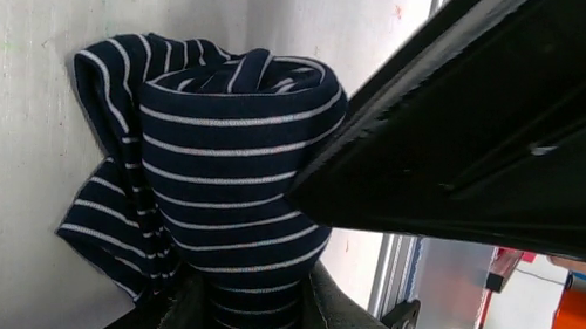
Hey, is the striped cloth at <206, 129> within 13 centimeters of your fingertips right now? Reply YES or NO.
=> YES
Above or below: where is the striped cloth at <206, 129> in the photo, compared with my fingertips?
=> above
